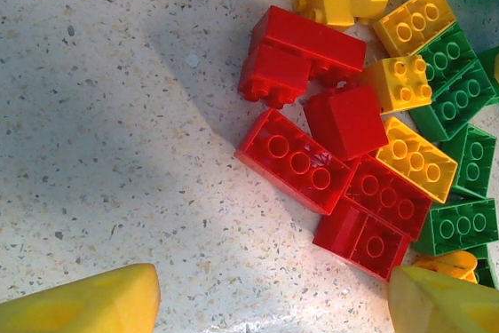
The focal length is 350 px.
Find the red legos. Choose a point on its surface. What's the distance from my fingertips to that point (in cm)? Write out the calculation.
Where the fingertips would meet: at (272, 283), depth ≈ 9.3 cm
Red legos: at (290, 158), depth ≈ 19.5 cm
Ahead = object depth - fingertip depth = 19.5 - 9.3 = 10.2 cm
Right of the fingertips ≈ 1.1 cm
Down from the fingertips ≈ -3.3 cm
Straight-line distance = √(ahead² + right² + down²) = √(10.2² + 1.1² + (-3.3)²) = 10.8 cm
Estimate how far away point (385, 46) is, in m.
0.235
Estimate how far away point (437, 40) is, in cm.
24.6
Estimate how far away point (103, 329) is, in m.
0.065
